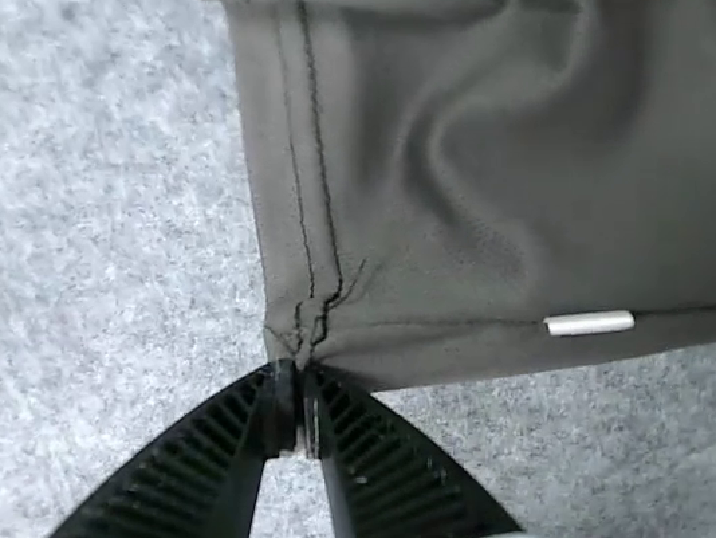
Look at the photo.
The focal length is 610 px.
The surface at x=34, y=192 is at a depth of 15.9 centimetres.
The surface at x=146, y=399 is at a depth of 18.0 centimetres.
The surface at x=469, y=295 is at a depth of 15.7 centimetres.
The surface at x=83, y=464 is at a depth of 18.6 centimetres.
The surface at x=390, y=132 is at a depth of 14.7 centimetres.
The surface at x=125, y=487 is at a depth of 8.9 centimetres.
